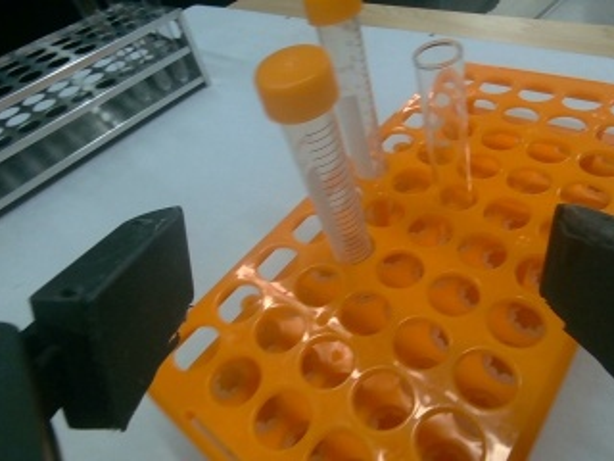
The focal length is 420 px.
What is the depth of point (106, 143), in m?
0.37
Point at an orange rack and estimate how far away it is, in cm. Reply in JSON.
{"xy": [392, 358], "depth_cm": 13.6}
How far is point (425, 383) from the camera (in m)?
0.13
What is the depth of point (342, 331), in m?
0.14
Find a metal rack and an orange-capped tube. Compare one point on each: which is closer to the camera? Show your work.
Metal rack: at (25, 114), depth ≈ 33.5 cm
Orange-capped tube: at (296, 85), depth ≈ 10.2 cm
Comparison: 10.2 < 33.5
Answer: orange-capped tube
